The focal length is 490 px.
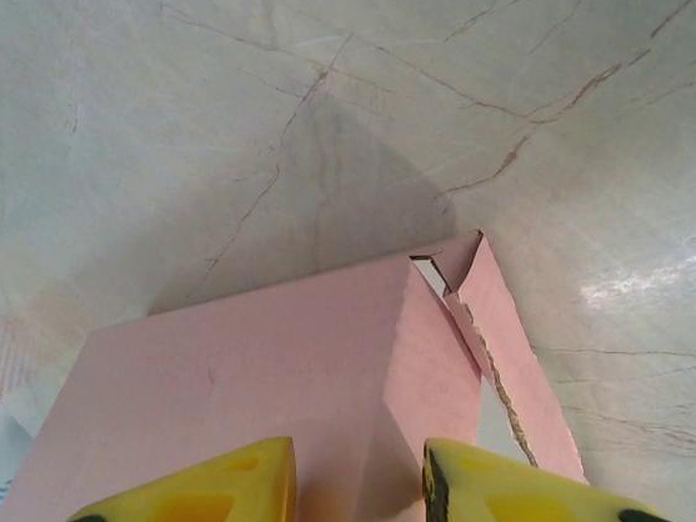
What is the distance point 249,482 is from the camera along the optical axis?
0.07 m

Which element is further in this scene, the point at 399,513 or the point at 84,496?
the point at 84,496

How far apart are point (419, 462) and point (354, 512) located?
21 millimetres

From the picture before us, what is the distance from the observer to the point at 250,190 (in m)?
0.17

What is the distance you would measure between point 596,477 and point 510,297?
2.81 inches

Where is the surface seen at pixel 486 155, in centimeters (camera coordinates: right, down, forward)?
(3.4, -2.6, 12.1)

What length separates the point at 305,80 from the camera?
0.446ft

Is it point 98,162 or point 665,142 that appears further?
point 98,162

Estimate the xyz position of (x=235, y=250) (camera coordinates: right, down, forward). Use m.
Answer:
(-0.043, -0.004, 0.190)

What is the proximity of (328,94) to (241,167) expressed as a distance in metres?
0.04

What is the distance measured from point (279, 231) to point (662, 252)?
114 millimetres

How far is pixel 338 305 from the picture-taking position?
0.14 m

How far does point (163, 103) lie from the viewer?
169mm

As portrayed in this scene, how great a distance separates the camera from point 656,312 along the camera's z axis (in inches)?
4.66

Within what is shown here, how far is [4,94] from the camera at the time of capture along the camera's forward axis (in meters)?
0.22

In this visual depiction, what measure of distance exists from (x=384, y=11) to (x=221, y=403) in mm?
109

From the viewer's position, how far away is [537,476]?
0.07m

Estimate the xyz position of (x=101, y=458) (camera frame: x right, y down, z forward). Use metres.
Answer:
(-0.085, 0.068, 0.166)

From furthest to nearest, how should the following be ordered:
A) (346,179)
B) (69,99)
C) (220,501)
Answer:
(69,99), (346,179), (220,501)

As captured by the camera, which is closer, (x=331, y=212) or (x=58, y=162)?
(x=331, y=212)

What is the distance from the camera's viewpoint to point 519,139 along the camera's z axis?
0.376 ft

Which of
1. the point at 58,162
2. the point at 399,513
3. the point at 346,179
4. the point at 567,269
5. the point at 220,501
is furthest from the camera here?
the point at 58,162

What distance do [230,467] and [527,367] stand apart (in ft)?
0.31
